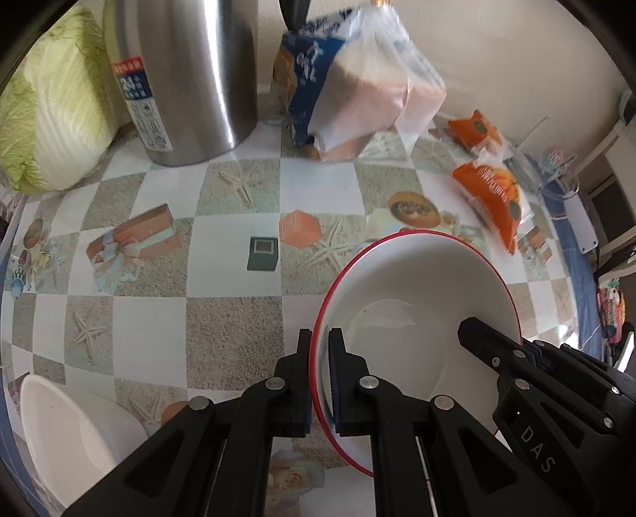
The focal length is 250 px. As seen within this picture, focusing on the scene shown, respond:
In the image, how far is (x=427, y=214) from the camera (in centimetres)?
19.9

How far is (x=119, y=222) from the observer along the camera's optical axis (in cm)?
15.6

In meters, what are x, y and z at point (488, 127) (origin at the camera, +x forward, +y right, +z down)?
(0.222, 0.230, -0.196)

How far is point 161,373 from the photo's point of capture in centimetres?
12.9

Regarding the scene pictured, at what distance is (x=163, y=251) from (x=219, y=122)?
114 mm

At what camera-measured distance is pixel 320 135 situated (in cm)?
15.6

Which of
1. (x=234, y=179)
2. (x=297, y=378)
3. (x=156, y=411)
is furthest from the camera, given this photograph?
(x=234, y=179)

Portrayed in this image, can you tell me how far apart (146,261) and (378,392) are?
174mm

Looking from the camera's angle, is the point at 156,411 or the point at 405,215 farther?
the point at 405,215

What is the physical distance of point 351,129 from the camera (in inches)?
5.93

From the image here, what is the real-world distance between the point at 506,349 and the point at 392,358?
0.073m

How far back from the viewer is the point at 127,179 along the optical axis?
0.562ft

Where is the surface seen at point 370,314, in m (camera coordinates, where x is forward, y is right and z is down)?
(0.147, 0.033, 0.026)

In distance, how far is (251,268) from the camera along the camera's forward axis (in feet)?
0.530

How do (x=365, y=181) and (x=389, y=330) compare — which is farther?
(x=365, y=181)

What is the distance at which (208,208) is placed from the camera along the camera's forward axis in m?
0.172

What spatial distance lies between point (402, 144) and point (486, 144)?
0.498 ft
